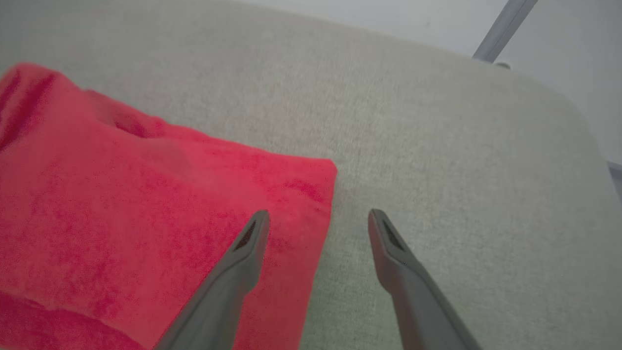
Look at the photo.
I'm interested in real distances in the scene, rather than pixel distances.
How far do you reckon the point at (314, 10) is from the point at (226, 165)? No need to be exact.
17 inches

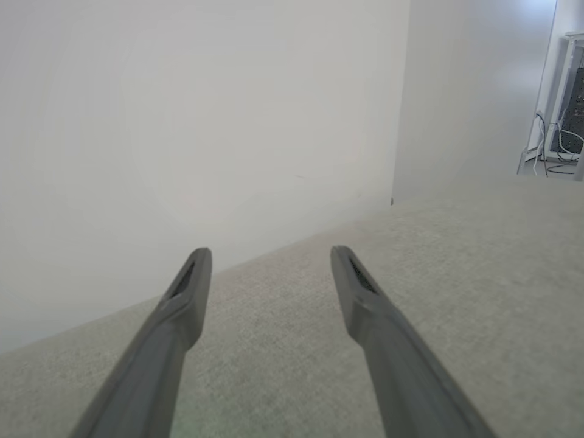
How far do you reckon the point at (156, 174) is from the point at (395, 106)? No need to be exact.
19 inches

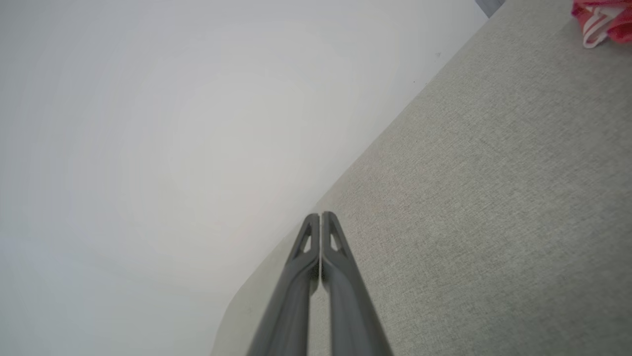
How far do you reckon the point at (463, 25) is from the point at (442, 148)? No need to be exact.
16 inches

